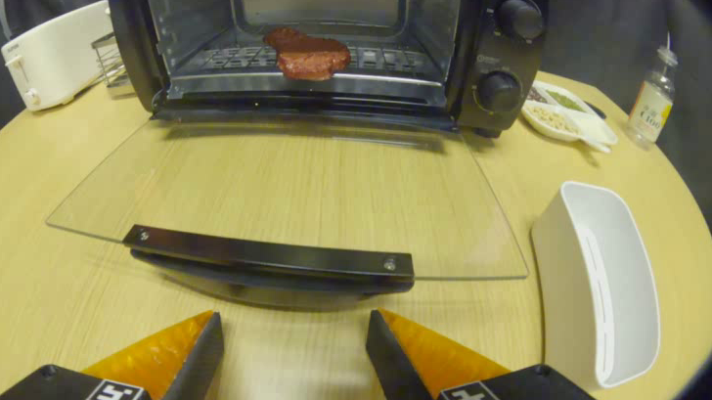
Could you estimate how far the spot at pixel (399, 377) is from the camera in cm?
=> Roughly 9.8 cm
From the camera, how far is the white toaster at (58, 55) in cm?
=> Roughly 24.8 cm
Depth estimate for the black toaster oven at (506, 23), please. Use cm.
=> Roughly 17.6 cm
